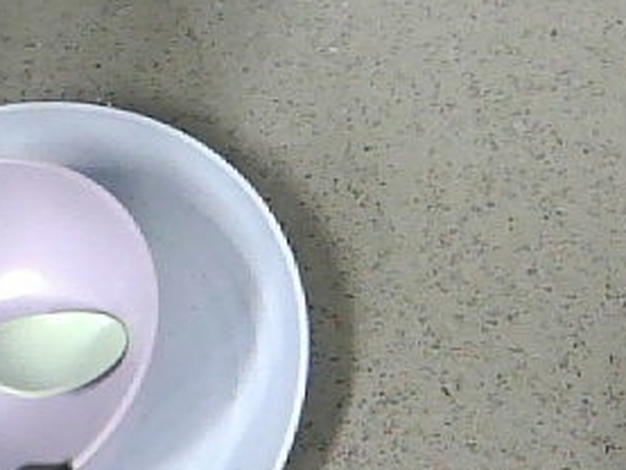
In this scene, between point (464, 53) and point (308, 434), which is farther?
point (464, 53)

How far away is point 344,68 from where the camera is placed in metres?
0.48

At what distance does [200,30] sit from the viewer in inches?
19.92

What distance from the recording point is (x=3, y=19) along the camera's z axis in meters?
0.53

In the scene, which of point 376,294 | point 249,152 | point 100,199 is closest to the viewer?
point 100,199

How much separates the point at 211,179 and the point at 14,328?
0.296 feet

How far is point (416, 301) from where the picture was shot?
1.378 ft

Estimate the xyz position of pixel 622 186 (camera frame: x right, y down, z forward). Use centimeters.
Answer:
(12.2, -1.9, 43.2)

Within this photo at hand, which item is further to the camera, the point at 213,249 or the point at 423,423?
the point at 213,249

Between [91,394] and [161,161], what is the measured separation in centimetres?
9.5

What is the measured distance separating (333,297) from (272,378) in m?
0.05

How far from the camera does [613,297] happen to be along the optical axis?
40.8 cm

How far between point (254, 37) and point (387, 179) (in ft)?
0.32

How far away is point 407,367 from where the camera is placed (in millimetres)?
406

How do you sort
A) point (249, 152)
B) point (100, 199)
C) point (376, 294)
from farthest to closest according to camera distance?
point (249, 152) → point (376, 294) → point (100, 199)

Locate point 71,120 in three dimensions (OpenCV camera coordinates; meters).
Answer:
(-0.095, -0.045, 0.458)

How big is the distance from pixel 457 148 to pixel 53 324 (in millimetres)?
172

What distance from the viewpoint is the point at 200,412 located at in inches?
15.82

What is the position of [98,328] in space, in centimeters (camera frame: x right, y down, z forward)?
(-7.8, 3.5, 41.8)

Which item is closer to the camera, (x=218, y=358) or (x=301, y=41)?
(x=218, y=358)

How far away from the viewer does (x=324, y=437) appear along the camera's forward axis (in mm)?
398

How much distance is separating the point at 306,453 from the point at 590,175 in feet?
0.52

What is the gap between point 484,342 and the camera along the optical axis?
1.335ft
